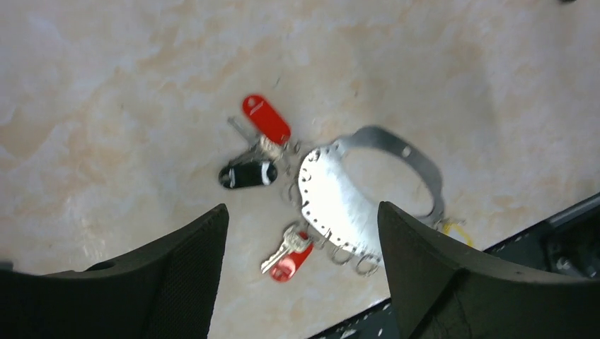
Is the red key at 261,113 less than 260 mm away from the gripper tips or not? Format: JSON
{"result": true}
